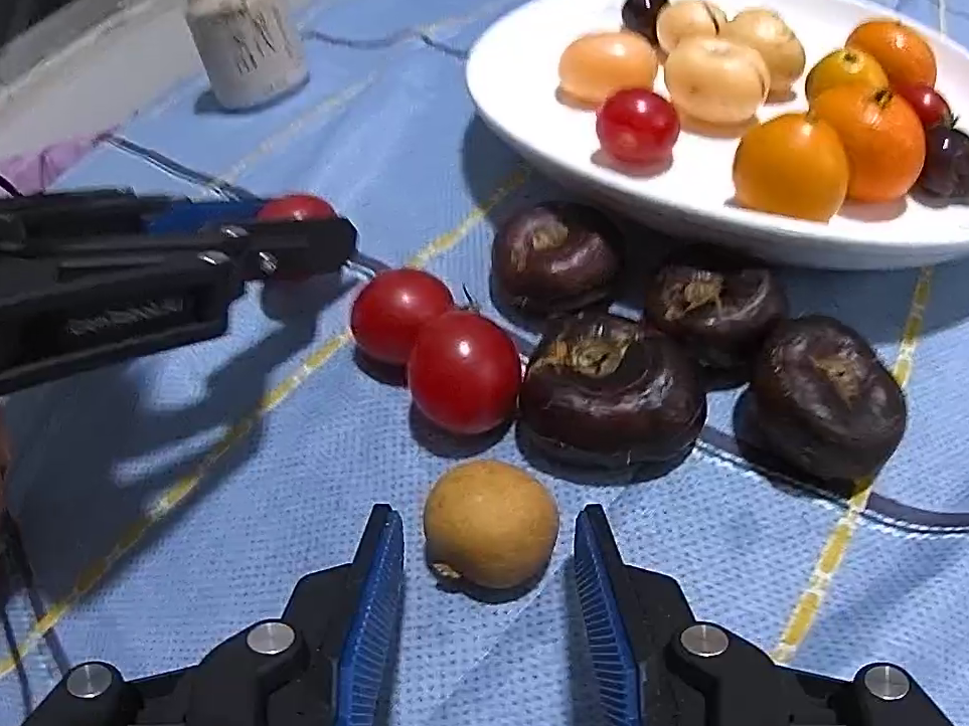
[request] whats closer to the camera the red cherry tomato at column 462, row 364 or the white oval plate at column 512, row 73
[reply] The red cherry tomato.
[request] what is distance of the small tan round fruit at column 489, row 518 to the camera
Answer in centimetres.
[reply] 12.4 cm.
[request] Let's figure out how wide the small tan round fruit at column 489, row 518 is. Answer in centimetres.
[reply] 2.9 cm.
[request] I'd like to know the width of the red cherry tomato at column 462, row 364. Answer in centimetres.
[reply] 2.9 cm.
